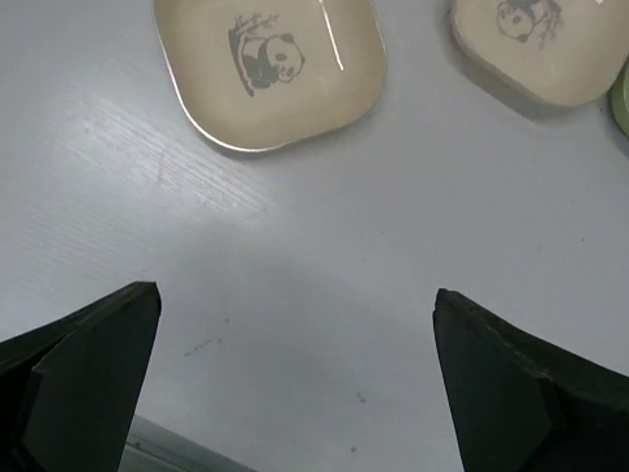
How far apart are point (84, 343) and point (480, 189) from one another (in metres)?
0.349

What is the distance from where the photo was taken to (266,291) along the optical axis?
14.59 inches

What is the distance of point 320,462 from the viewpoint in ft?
1.250

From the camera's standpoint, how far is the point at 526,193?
1.333 ft

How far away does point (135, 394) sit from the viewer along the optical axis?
0.133m

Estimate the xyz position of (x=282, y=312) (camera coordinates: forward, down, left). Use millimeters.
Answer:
(373, 56, 23)

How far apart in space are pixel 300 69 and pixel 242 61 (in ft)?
0.139

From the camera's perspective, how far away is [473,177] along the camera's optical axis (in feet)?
1.305

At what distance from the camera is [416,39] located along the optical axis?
388 millimetres

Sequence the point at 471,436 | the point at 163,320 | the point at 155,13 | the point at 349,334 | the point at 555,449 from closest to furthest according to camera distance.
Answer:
the point at 555,449
the point at 471,436
the point at 155,13
the point at 163,320
the point at 349,334

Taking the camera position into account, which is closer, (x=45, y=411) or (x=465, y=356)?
(x=45, y=411)

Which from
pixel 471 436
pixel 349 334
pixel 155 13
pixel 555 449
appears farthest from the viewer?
pixel 349 334

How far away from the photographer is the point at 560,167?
1.351ft

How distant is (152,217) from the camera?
0.355 metres

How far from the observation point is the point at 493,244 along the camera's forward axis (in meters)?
0.402

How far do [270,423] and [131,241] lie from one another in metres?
0.165

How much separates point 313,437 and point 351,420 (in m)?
0.031

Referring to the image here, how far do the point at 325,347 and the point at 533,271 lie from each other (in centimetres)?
17.8

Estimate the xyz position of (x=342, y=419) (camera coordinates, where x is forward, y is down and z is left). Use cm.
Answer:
(38.3, 13.8, -2.1)

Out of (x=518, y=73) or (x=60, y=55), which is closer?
(x=60, y=55)

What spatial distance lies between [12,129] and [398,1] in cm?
28.8

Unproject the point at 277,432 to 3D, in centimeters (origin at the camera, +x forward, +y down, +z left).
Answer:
(37.5, 14.4, 2.7)

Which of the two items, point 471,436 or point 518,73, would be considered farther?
point 518,73
